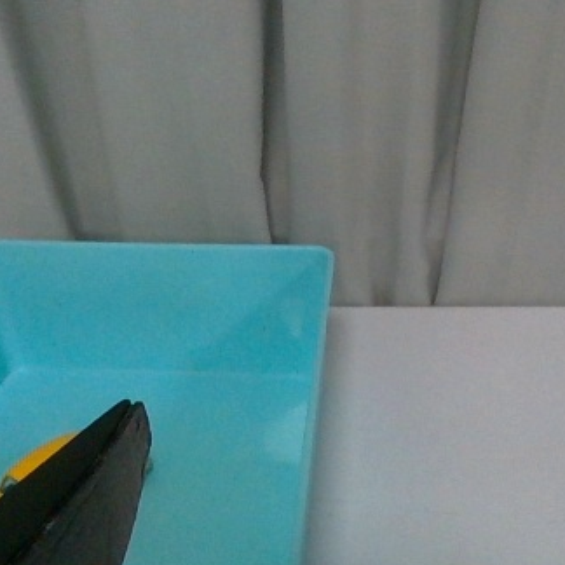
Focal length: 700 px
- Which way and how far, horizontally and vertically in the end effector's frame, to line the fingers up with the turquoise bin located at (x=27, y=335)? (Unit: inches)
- It's 9 inches left and 8 inches down.
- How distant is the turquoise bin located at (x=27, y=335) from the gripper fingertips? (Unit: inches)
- Close to 17 inches.
